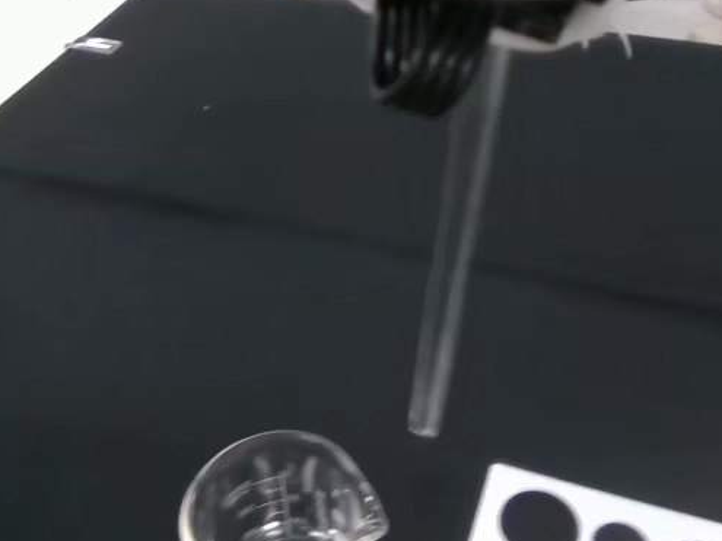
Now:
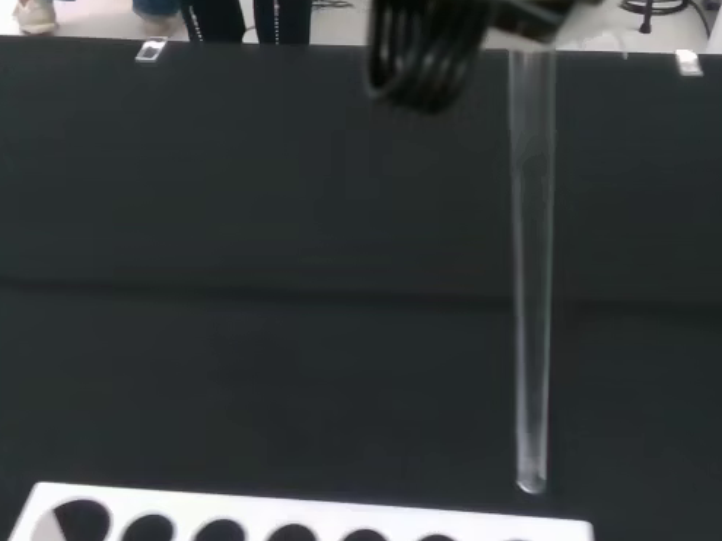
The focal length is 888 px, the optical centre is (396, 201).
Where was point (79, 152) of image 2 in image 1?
[425, 122]
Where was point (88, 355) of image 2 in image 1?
[458, 329]
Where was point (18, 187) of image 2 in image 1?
[370, 150]
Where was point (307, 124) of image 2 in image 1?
[655, 121]
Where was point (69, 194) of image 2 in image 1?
[420, 164]
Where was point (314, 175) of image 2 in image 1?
[670, 177]
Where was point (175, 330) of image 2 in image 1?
[543, 319]
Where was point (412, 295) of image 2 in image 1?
out of view
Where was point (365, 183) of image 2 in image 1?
out of view
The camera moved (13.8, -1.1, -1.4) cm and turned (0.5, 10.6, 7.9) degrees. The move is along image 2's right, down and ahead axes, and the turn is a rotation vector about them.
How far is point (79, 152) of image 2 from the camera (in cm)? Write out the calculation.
In image 1: (425, 122)
Lens distortion: small
Without the rotation = (425, 122) rotated by (-0.5, -10.6, -7.9) degrees = (249, 137)
Disparity in x = 249 − 79 = 170 px
Pixels from centre = 249 − 396 = -147 px
Depth = (focal length × move right − pixels from centre × move ahead) / disparity = (888 × 13.8 − (-147) × (-1.4)) / 170 = (12254.4 − 205.8) / 170 = 12048.6 / 170 = 70.9 cm
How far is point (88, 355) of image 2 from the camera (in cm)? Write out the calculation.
In image 1: (458, 329)
Lens distortion: small
Without the rotation = (458, 329) rotated by (-0.5, -10.6, -7.9) degrees = (311, 339)
Disparity in x = 311 − 88 = 223 px
Pixels from centre = 311 − 396 = -85 px
Depth = (focal length × move right − pixels from centre × move ahead) / disparity = (888 × 13.8 − (-85) × (-1.4)) / 223 = (12254.4 − 119) / 223 = 12135.4 / 223 = 54.4 cm
